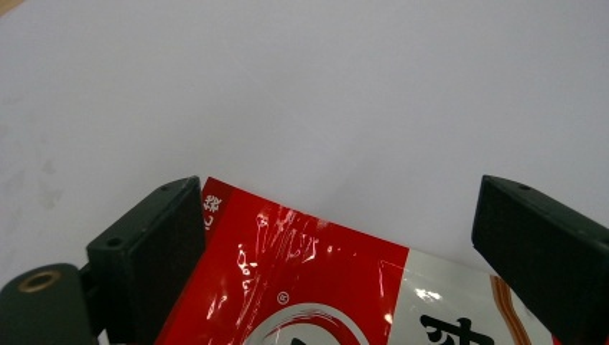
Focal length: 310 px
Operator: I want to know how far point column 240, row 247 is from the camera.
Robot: 5.8 inches.
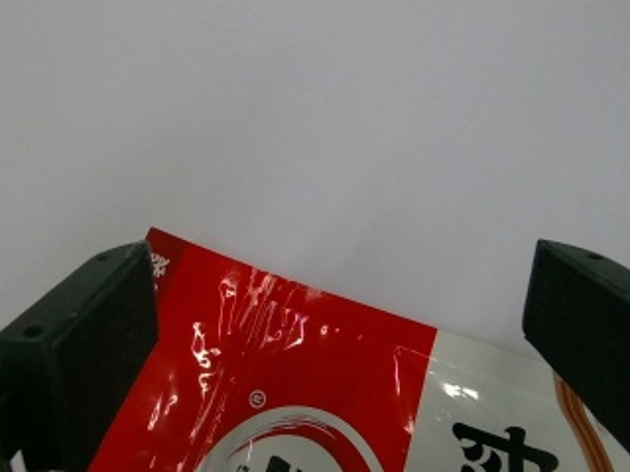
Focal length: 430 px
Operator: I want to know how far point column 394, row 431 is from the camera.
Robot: 5.1 inches.
